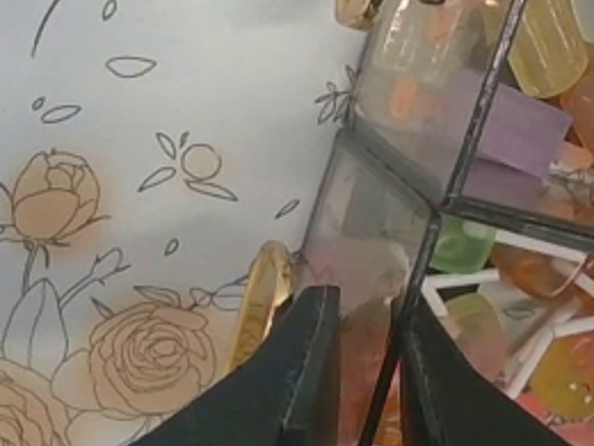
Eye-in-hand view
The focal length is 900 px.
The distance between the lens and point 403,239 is 14 cm.
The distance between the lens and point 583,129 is 18 cm.
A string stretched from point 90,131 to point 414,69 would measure 6 cm.
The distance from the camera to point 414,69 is 16 cm.
